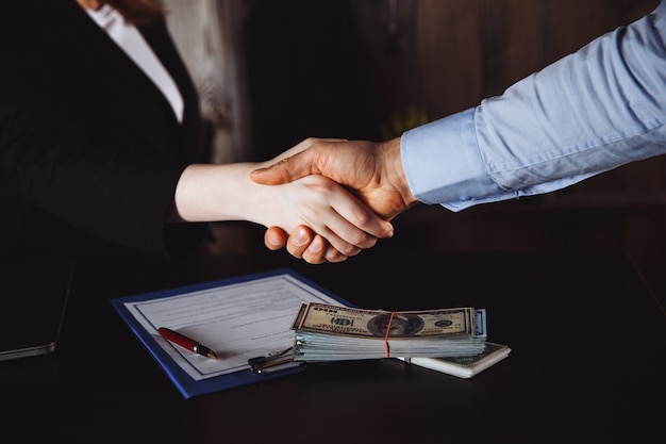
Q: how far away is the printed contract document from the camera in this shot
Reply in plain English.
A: The range from the camera to the printed contract document is 103.9 cm.
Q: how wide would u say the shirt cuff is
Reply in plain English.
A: A grasp on the shirt cuff requires a jaw opening of about 8.4 cm.
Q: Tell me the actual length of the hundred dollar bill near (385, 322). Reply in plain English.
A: The estimate for the length of the hundred dollar bill near (385, 322) is 16.2 cm.
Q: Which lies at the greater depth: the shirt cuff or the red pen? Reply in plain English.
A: In this photo, of the shirt cuff and the red pen, the more distant one is the shirt cuff.
